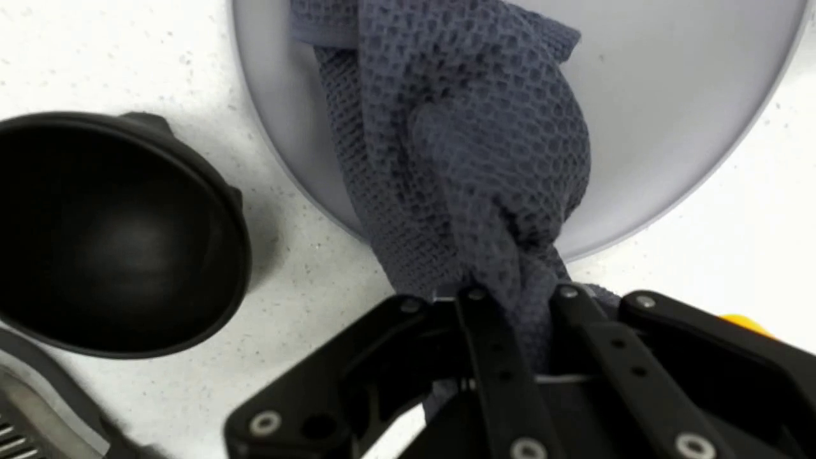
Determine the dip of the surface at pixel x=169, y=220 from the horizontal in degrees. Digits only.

4

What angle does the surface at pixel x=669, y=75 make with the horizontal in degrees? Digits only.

2

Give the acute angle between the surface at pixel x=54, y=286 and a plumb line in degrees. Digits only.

17

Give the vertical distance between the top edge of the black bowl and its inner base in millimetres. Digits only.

51

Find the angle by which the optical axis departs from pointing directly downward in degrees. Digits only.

31

